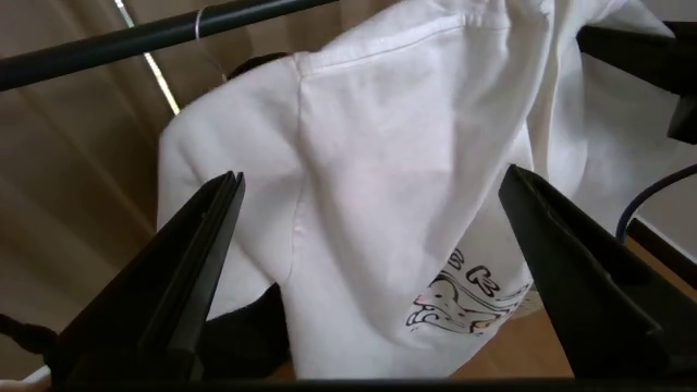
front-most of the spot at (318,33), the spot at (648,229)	spot at (318,33)
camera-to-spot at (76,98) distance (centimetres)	64.1
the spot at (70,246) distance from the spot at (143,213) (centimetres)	17.5
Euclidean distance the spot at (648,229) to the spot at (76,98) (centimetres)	175.2
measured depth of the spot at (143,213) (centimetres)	89.5
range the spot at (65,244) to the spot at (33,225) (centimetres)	9.3
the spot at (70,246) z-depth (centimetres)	85.3
